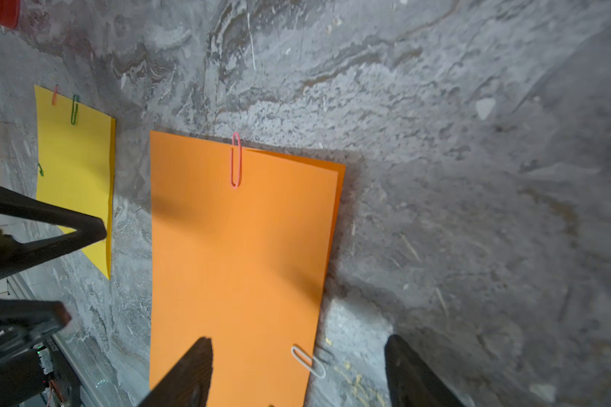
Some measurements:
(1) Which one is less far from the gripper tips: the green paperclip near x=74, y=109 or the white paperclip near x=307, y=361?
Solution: white paperclip
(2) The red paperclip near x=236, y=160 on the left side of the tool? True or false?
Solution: true
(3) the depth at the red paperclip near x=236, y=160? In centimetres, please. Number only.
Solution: 13.8
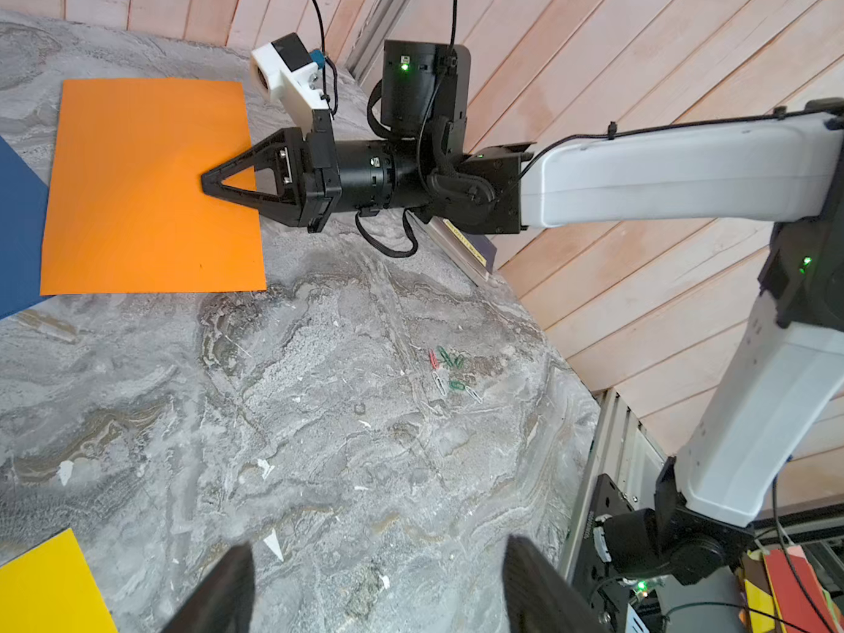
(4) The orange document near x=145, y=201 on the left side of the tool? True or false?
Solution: true
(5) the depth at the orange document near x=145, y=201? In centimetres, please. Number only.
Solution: 32.3
